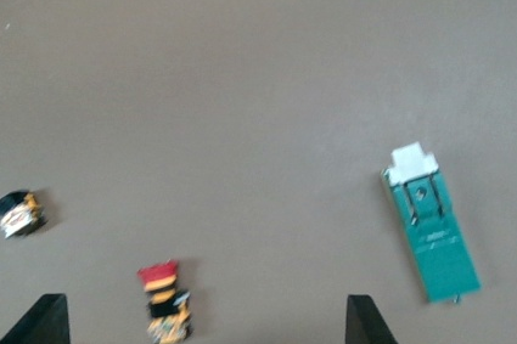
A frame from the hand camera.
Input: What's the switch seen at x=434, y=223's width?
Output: ~4.5 centimeters
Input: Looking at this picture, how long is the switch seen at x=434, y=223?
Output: ~13.4 centimeters
